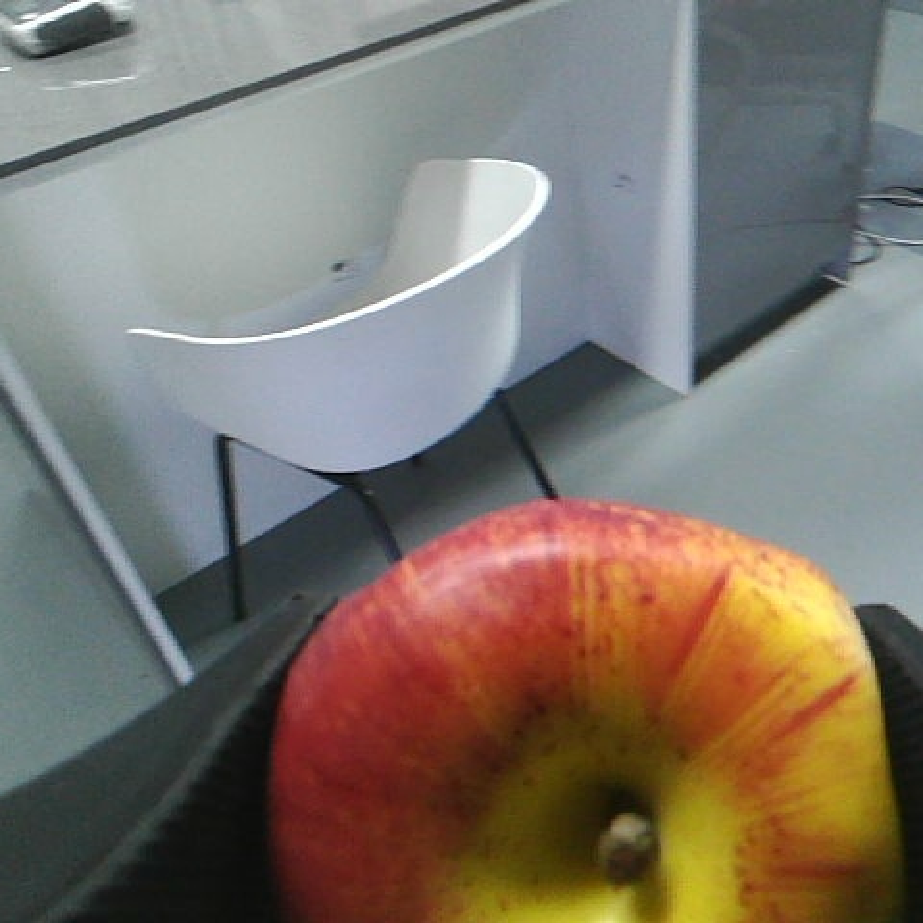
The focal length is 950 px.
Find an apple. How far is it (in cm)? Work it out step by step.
Position in the image: (579, 673)
Opposite edges: (279, 711), (879, 711)
Apparent size = 879 − 279 = 600 px
Physical size ≈ 6.0 cm
Depth = focal length × physical size / apparent size = 950 × 6.0 / 600 = 9.5 cm
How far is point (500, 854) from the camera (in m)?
0.091
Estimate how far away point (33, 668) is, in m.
1.621
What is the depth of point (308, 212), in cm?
157.8
